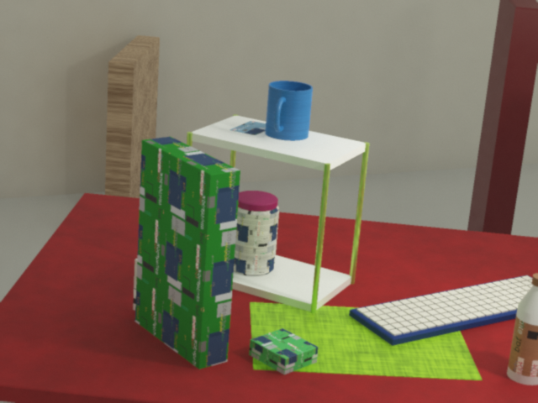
Looking through the camera, the mug at (x=288, y=110) is about two hundred one centimetres away.
Along the optical axis, pixel (x=252, y=243) is offset behind the box at (x=283, y=351) by twenty-nine centimetres.
Between pixel (x=446, y=293) and pixel (x=324, y=47), the object deeper in the scene is pixel (x=324, y=47).
The camera depth at the jar at (x=255, y=233) is two hundred seven centimetres.
Pixel (x=245, y=301) appears at a camera distance of two hundred three centimetres.
The distance from the jar at (x=255, y=233) to pixel (x=166, y=281) is thirty centimetres.
